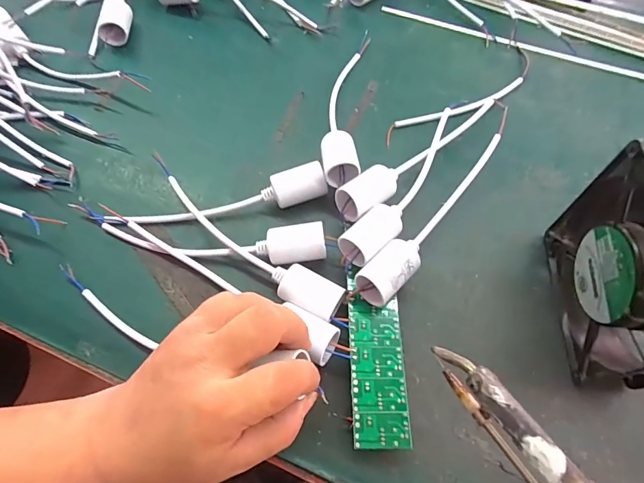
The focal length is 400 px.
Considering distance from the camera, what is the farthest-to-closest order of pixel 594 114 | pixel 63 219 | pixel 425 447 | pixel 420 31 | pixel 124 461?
pixel 420 31 > pixel 594 114 > pixel 63 219 > pixel 425 447 > pixel 124 461

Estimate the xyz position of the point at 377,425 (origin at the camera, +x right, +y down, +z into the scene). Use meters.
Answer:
(0.035, 0.115, 0.250)

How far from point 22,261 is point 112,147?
124mm

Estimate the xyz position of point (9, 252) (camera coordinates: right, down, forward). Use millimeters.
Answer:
(-247, 8, 315)

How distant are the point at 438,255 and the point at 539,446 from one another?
175 mm

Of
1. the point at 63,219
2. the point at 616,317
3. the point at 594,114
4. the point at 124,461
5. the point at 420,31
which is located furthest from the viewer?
the point at 420,31

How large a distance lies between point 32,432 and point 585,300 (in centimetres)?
34.1

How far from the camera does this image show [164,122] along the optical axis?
38.0cm

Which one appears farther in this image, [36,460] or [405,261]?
[405,261]

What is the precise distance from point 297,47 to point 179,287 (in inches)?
11.27

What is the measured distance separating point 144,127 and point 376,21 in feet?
0.923

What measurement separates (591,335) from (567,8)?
39.2cm

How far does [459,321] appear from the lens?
0.971 feet

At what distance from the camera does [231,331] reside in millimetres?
210

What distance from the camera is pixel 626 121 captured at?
1.246 ft

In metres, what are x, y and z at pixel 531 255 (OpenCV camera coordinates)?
(0.169, 0.011, 0.320)

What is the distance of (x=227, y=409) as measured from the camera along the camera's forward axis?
190 millimetres

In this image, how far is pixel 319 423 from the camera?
265 millimetres

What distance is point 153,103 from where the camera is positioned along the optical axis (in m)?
0.384

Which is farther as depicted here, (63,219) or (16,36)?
(16,36)

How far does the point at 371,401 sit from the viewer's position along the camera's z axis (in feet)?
0.840

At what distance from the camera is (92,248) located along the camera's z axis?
13.52 inches

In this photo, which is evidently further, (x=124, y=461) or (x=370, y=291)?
(x=370, y=291)
